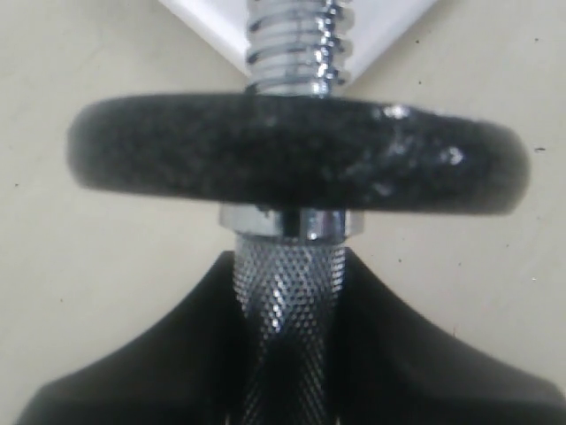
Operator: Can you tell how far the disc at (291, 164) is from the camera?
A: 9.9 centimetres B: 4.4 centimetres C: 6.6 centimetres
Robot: C
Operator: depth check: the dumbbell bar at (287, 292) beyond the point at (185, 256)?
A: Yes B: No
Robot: B
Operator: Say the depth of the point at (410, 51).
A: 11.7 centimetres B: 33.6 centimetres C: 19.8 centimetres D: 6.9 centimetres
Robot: C
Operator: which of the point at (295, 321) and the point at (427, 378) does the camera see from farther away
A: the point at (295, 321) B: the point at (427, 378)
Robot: A
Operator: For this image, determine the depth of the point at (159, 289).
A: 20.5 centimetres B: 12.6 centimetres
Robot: A
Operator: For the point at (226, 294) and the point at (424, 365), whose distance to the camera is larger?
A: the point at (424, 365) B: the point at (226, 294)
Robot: B
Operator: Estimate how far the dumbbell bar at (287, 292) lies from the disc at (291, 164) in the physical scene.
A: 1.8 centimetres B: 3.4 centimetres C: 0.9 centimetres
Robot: B
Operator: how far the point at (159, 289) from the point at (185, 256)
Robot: 2.0 centimetres.
